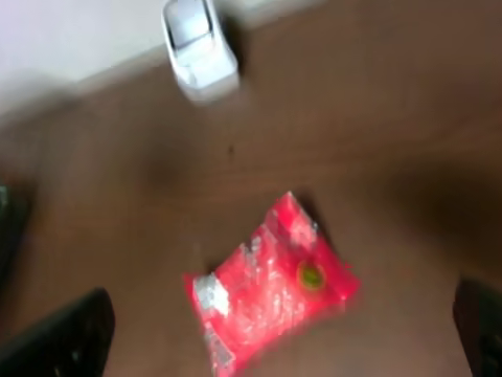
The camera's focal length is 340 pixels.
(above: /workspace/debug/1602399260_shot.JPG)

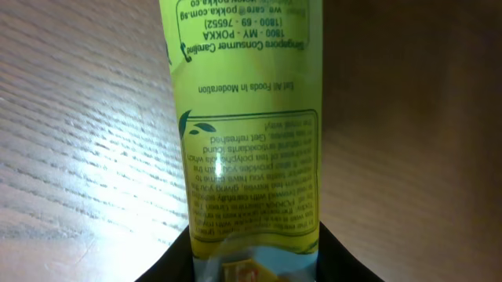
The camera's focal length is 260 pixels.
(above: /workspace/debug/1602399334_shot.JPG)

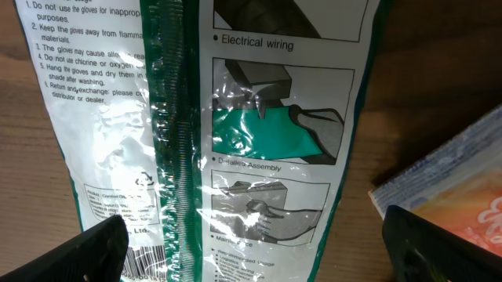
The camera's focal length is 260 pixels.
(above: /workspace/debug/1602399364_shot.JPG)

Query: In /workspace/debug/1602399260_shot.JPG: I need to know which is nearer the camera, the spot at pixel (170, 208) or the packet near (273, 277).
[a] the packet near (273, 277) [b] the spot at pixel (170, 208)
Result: a
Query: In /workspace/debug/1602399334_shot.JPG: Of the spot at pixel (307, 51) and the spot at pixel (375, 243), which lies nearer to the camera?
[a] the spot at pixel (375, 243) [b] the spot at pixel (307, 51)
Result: b
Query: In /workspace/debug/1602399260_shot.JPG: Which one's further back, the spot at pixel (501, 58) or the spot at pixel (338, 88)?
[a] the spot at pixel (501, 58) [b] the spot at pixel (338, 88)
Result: b
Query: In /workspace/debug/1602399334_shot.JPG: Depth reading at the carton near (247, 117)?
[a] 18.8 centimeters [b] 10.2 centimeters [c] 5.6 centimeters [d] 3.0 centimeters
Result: c
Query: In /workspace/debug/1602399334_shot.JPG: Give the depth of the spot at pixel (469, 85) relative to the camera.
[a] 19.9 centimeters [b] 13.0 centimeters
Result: b
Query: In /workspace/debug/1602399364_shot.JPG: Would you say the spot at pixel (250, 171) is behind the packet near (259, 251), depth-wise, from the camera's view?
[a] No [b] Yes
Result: a
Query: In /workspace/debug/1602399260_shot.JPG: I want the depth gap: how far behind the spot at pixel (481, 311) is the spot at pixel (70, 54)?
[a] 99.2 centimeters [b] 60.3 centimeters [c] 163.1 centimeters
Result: b
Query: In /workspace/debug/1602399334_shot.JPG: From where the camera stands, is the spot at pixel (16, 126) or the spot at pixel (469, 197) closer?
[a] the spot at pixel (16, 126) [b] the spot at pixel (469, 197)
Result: a
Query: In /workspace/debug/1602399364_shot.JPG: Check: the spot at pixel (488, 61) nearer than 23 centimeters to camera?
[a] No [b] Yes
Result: b
